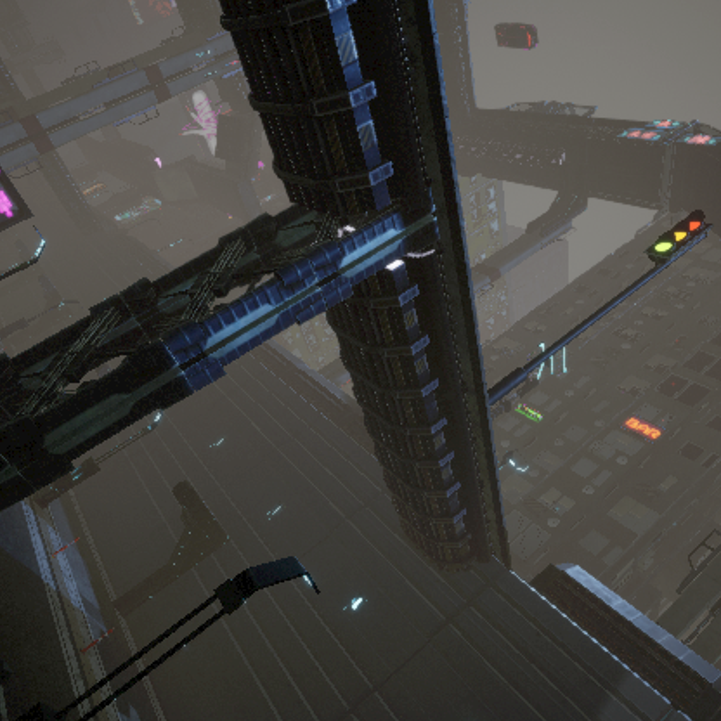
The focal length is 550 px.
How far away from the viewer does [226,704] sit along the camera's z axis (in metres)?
17.4

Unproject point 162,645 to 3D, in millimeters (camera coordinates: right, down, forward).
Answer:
(-7407, 10658, 19694)

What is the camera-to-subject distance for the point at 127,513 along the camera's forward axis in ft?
84.2

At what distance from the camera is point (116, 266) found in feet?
165

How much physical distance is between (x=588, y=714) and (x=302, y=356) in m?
59.7

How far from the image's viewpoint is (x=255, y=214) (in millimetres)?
62280

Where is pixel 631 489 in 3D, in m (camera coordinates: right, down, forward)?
(16.13, 7.77, 32.44)

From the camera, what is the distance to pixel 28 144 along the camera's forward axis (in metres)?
38.2

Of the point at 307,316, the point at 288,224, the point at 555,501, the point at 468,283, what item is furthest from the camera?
the point at 555,501

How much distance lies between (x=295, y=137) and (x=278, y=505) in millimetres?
16711

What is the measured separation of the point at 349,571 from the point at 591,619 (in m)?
8.46

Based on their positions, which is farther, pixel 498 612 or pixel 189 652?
pixel 189 652

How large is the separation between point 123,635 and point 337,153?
1837cm

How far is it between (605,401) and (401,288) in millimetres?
31352

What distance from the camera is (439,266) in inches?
477

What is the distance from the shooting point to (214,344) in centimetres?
987

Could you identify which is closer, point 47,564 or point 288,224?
point 288,224

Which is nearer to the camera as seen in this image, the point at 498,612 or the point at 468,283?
the point at 468,283

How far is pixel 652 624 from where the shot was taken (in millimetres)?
16883

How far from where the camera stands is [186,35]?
5136cm

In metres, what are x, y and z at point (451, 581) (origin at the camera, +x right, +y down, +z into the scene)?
(3.17, 7.75, 18.69)

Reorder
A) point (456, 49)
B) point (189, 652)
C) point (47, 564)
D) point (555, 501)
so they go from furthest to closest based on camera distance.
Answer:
point (456, 49) > point (555, 501) > point (189, 652) > point (47, 564)

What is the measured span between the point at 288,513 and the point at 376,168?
16.5m
